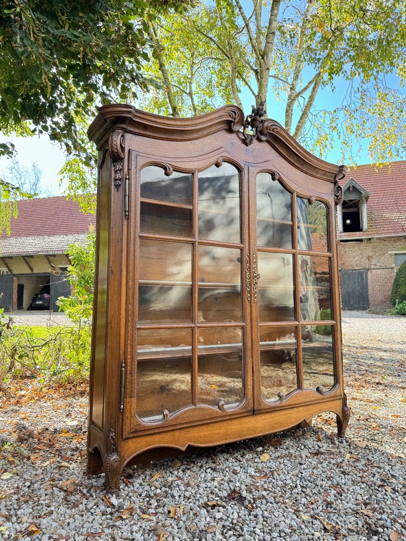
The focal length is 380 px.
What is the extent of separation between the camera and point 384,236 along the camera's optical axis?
14953mm

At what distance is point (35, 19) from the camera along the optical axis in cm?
243

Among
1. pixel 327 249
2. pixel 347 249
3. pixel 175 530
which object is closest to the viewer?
pixel 175 530

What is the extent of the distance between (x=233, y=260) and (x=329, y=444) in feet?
5.38

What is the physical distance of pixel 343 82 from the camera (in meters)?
5.91

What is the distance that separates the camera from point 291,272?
2.96m

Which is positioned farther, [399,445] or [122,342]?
[399,445]

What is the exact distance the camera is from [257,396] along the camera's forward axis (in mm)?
2588

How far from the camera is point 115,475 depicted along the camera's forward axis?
6.79 feet

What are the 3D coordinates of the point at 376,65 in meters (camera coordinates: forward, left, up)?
(5.28, -2.41, 2.84)

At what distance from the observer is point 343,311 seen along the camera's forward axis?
15500 millimetres

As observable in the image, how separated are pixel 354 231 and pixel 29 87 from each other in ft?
48.8

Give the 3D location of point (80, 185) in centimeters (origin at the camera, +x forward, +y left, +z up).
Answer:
(646, 207, 145)

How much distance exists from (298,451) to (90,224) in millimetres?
3815

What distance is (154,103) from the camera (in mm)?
6855

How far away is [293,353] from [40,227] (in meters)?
17.4

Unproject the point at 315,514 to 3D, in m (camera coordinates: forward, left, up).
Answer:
(1.95, -0.57, -1.25)

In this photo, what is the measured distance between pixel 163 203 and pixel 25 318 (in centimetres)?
1227

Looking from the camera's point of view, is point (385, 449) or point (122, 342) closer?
point (122, 342)

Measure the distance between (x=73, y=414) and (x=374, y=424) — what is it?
2.77 meters

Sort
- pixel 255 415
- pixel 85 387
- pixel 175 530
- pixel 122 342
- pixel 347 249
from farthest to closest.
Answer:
pixel 347 249 → pixel 85 387 → pixel 255 415 → pixel 122 342 → pixel 175 530

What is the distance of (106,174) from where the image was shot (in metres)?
2.43

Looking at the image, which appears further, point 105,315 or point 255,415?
point 255,415
